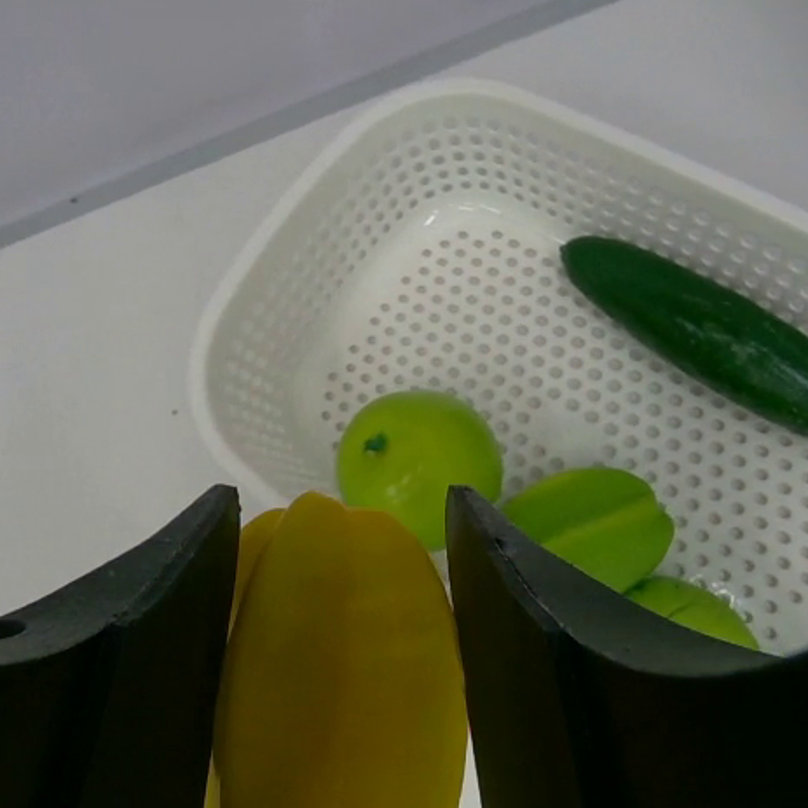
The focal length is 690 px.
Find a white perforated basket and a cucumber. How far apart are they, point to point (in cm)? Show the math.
White perforated basket: at (402, 269), depth ≈ 42.3 cm
Cucumber: at (728, 342), depth ≈ 32.1 cm
Offset across the image ≈ 15.8 cm
Depth offset = 42.3 - 32.1 = 10.2 cm
Straight-line distance = sqrt(offset across the image^2 + depth offset^2) = sqrt(15.8^2 + 10.2^2) = 18.8 cm
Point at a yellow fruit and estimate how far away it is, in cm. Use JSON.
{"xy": [339, 700], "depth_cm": 11.5}
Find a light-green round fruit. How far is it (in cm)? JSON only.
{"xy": [414, 444], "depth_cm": 31.4}
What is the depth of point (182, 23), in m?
0.415
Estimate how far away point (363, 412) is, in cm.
33.3
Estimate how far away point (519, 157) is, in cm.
37.2
